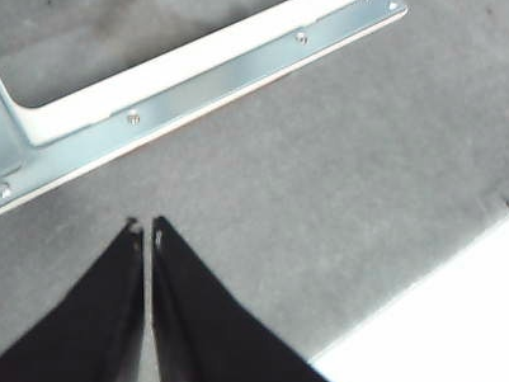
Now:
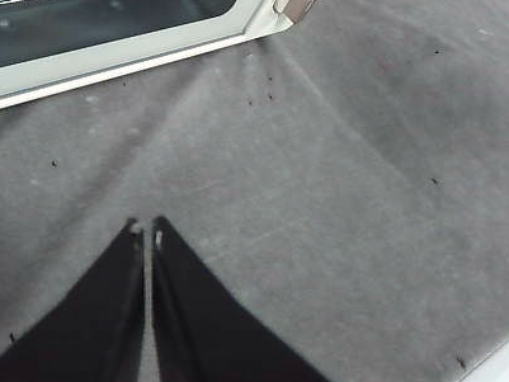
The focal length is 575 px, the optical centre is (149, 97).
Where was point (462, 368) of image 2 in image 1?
[508, 208]
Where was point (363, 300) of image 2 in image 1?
[400, 140]
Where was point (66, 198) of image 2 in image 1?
[65, 40]
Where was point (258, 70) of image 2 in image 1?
out of view
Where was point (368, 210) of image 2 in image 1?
[411, 45]
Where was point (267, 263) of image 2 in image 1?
[293, 104]
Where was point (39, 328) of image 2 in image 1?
on the gripper
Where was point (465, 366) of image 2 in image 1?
out of view
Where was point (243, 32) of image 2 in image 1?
out of view
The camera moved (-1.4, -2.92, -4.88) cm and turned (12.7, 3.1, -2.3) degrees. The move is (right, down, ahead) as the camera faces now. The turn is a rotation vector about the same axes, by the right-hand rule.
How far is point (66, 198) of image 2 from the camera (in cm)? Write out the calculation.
In image 1: (65, 40)
Lens distortion: small
Corrected for the turn = (65, 40) rotated by (-12.7, -3.1, 2.3) degrees = (32, 164)
Disparity in x = 32 - 66 = -34 px
Pixels from centre = 32 - 149 = -117 px
Depth = (focal length * move right - pixels from centre * move ahead) / disparity = (575 * (-1.4) - (-117) * (-4.88)) / (-34) = (-805 - 570.96) / (-34) = -1375.96 / (-34) = 40.5 cm
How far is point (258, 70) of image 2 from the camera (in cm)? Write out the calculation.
In image 1: out of view, so can't triangulate
Estimated depth: about 54.3 cm
